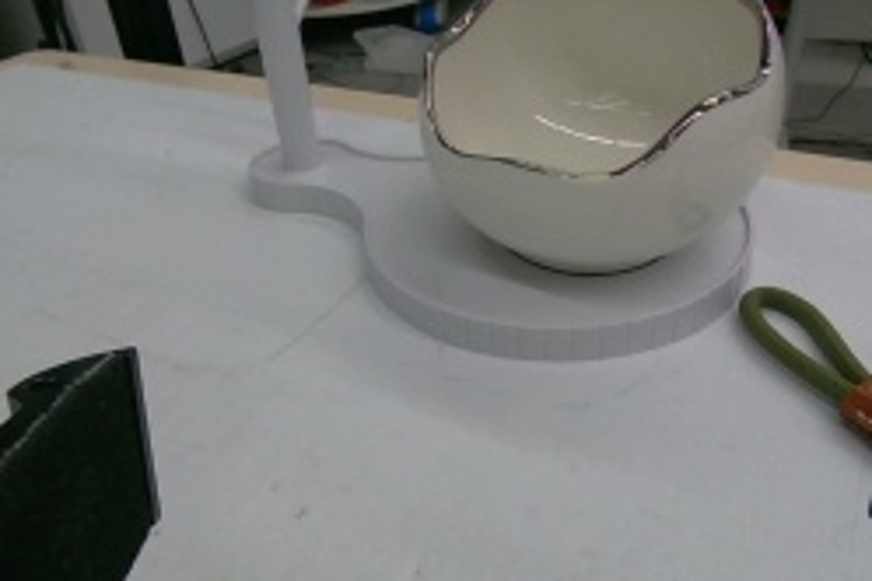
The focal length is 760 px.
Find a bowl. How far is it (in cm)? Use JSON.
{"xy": [600, 113], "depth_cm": 33.2}
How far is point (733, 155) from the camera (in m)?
0.250
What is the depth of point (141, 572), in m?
0.221
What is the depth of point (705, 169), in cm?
24.7
